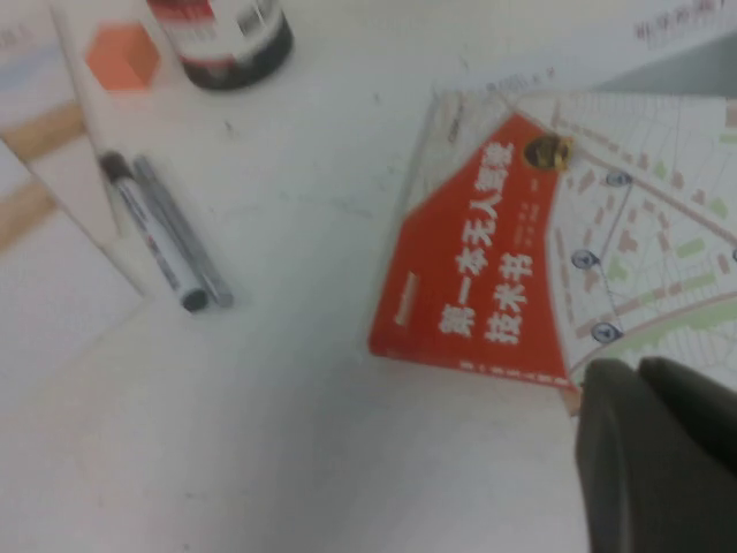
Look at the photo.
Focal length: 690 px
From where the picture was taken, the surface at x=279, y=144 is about 47 centimeters away.
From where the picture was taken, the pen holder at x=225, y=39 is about 47 centimeters away.
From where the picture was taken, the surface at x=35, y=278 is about 45 centimeters away.
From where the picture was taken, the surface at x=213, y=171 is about 47 centimeters away.
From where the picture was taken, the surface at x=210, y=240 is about 44 centimeters away.
